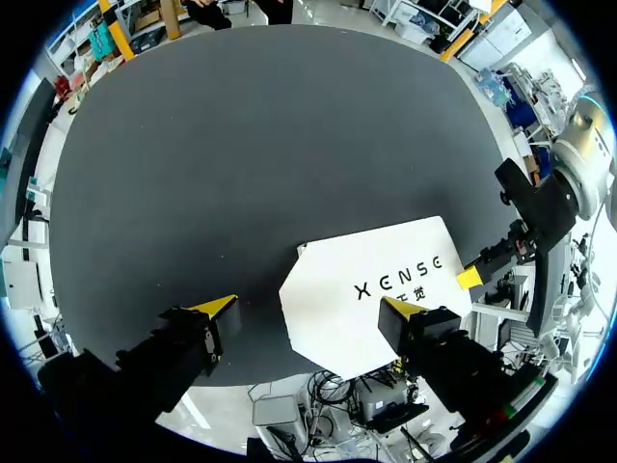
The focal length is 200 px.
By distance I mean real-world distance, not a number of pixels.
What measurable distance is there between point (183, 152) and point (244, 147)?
0.088m

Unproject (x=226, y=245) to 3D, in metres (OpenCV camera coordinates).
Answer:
(-0.099, 0.022, 0.225)

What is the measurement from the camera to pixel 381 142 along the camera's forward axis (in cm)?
28.3

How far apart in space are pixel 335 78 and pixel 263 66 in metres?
0.128

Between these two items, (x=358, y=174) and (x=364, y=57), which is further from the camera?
(x=364, y=57)

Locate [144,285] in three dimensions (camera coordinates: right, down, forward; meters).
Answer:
(-0.220, 0.078, 0.195)

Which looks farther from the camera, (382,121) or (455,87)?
(455,87)

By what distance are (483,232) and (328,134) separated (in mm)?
370

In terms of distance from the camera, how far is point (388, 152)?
0.283 m

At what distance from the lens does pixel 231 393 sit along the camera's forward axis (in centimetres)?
79.7

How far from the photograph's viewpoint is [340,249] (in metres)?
0.218

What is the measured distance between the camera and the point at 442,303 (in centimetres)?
22.6

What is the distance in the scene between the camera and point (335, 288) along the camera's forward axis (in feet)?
0.681

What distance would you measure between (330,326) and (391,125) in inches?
12.37

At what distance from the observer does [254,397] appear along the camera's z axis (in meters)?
0.768

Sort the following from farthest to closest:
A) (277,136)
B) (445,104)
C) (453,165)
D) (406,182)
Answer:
(445,104), (453,165), (406,182), (277,136)

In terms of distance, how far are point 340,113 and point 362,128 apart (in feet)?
0.137

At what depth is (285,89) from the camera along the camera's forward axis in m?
0.268

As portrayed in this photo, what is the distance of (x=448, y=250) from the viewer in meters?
0.245

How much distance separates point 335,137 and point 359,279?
0.193 metres

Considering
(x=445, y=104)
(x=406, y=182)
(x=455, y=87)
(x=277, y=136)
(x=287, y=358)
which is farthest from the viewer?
(x=455, y=87)

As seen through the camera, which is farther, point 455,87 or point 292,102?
point 455,87

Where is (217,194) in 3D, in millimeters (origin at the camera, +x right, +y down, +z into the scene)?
(-114, -39, 230)
